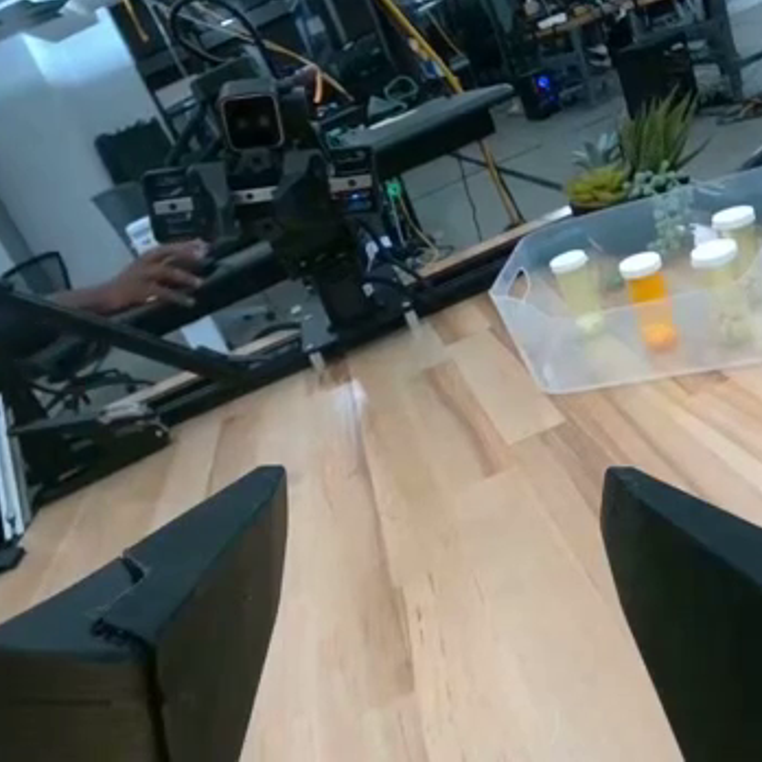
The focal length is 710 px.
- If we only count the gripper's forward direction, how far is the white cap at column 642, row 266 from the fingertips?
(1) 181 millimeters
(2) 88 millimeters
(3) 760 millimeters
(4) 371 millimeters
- 4
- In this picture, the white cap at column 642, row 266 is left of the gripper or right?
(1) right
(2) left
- 1
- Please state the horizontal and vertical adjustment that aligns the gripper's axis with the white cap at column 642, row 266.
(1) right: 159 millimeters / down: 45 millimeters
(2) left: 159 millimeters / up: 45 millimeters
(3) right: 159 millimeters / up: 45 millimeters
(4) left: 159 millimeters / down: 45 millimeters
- 1
